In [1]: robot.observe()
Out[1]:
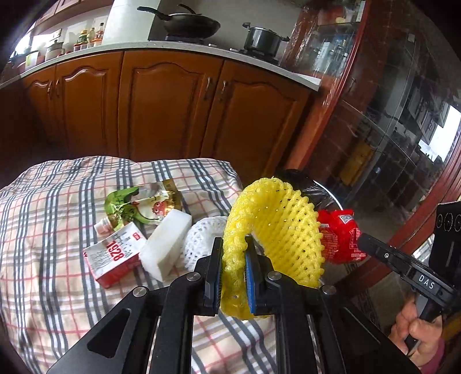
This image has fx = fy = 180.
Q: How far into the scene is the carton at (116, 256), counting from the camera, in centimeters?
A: 15.8
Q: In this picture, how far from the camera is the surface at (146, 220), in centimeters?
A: 22.5
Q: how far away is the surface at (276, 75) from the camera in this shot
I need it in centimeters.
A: 60.7
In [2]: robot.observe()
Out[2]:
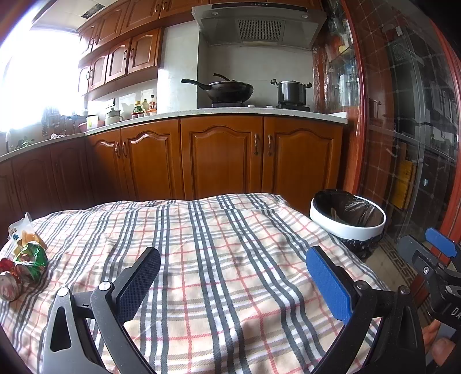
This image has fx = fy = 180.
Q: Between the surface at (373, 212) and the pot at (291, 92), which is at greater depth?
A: pot at (291, 92)
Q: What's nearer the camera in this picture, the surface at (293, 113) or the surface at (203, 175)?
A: surface at (293, 113)
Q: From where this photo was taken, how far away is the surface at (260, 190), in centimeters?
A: 90.8
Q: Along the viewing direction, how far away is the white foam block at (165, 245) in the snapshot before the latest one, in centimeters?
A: 16.3
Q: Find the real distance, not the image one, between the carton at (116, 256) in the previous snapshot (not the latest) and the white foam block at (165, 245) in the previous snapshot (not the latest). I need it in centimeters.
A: 6.5
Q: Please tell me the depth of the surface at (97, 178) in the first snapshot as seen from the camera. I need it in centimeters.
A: 25.1
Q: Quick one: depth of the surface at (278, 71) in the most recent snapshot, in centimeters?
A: 109.9
